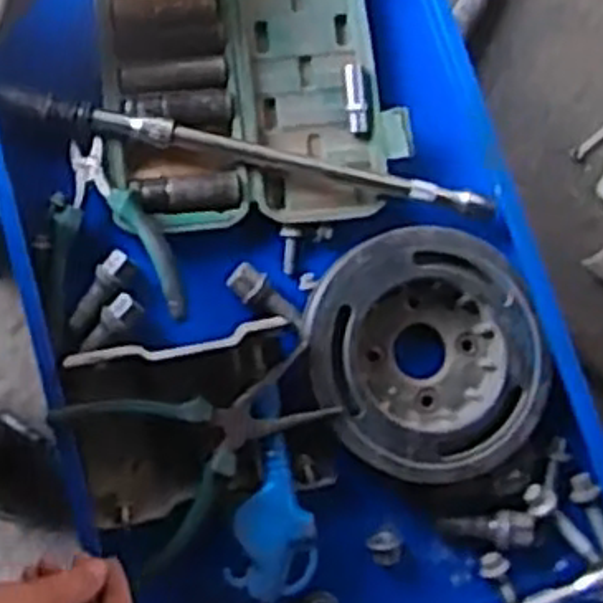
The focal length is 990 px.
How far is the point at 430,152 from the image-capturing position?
0.714 meters

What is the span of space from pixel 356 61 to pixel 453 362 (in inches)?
8.92

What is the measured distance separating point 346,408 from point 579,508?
6.71 inches

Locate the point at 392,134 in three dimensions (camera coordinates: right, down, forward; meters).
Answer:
(0.065, -0.122, 0.715)

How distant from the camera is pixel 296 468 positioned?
69.1 cm

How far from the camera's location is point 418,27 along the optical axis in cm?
72.3

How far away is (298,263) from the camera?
71.5cm

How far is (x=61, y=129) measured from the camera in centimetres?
69.0

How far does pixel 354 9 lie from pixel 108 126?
0.680 feet

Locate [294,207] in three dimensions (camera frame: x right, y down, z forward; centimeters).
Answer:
(-0.5, -6.9, 71.7)

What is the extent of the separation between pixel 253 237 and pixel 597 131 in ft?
2.740

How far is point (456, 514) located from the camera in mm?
700

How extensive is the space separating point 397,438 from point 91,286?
9.10 inches

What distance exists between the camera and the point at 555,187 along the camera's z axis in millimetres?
1374

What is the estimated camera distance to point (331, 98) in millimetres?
727

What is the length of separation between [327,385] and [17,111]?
0.945 ft

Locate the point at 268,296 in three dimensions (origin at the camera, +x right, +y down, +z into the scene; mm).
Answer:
(-24, -5, 701)

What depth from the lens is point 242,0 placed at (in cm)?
73.1
